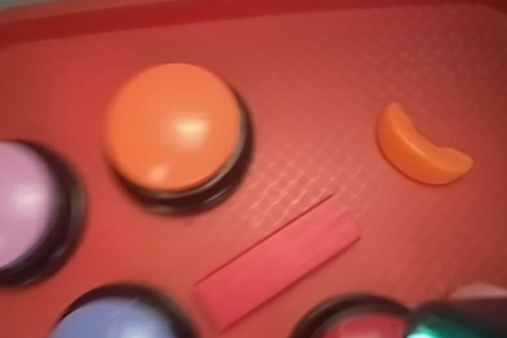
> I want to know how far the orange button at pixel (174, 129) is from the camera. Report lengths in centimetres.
~22.3 centimetres
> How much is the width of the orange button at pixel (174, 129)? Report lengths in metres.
~0.075 metres
